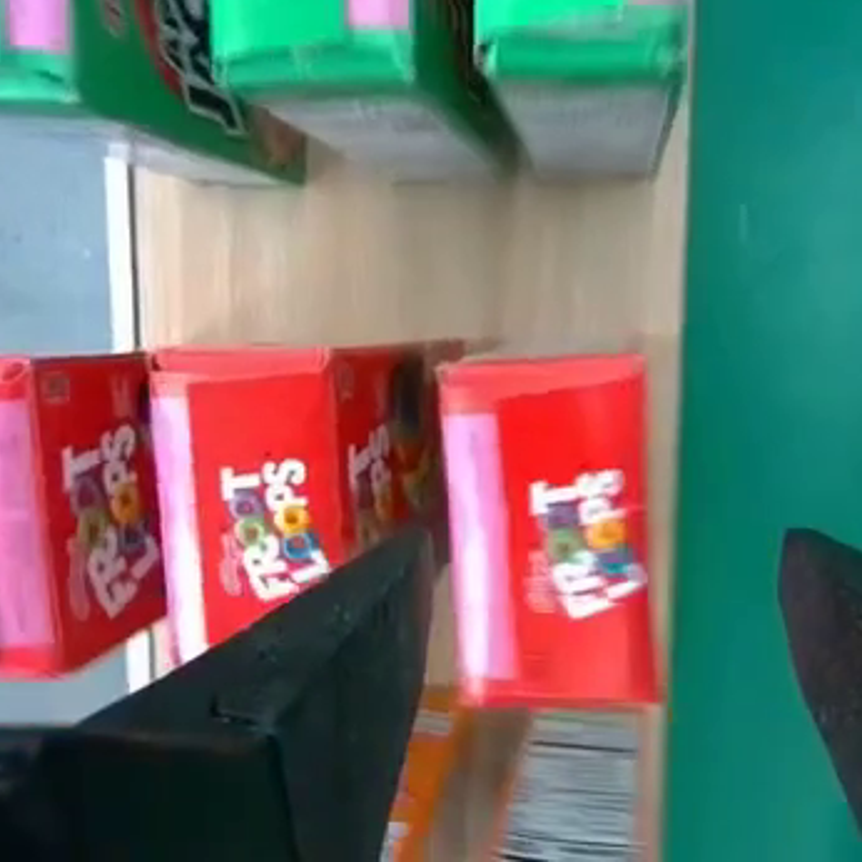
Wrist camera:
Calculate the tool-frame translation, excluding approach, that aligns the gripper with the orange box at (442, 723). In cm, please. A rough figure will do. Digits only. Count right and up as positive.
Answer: [-4, -13]
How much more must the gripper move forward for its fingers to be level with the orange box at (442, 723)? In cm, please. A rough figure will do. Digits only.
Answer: 12
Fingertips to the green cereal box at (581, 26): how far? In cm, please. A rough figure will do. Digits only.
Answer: 10
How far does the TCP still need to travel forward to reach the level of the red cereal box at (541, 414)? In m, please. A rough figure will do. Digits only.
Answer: 0.05
